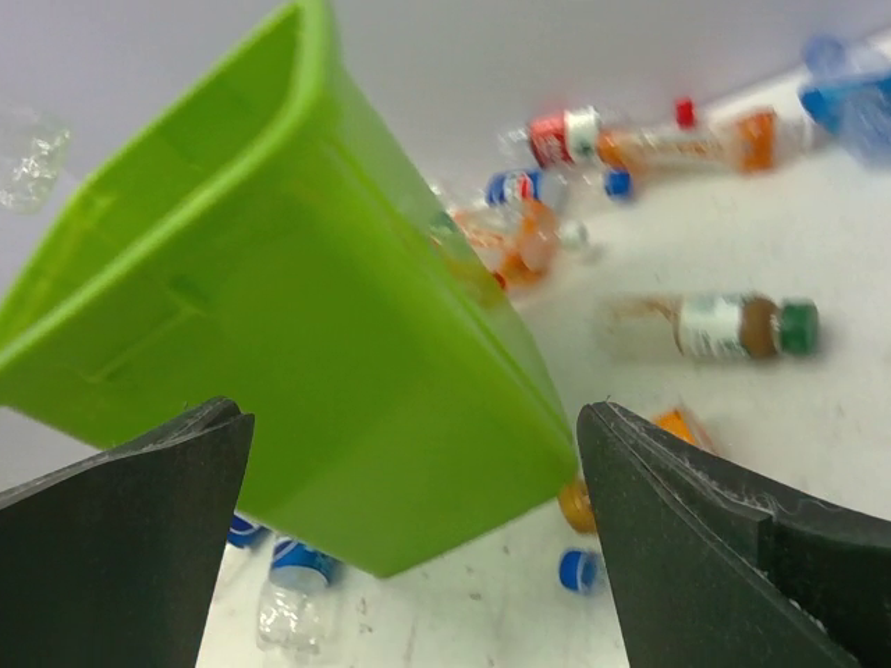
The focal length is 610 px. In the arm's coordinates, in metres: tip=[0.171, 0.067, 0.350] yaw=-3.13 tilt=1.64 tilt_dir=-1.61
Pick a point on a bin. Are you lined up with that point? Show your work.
Bin: at (252, 272)
Going straight down, the gripper lands: below the picture
Error right in the picture ≈ -0.111 m
Error up in the picture ≈ 0.144 m
Picture right, in the arm's axes = (cos(yaw), sin(yaw)) = (cos(-3.13), sin(-3.13)) = (-1.000, -0.012)
Picture up, in the arm's axes = (-sin(yaw), cos(yaw)) = (0.012, -1.000)
Move = error right * picture right + error up * picture up = -0.111 * (-1.000, -0.012) + 0.144 * (0.012, -1.000) = (0.113, -0.143) m
Goal = tip + move = (0.171, 0.067) + (0.113, -0.143) = (0.284, -0.076) m
Length of the move = sqrt(0.113^2 + (-0.143)^2) = 0.182 m
Lined up (within 0.02 m)? 0.182 >= 0.02, so no
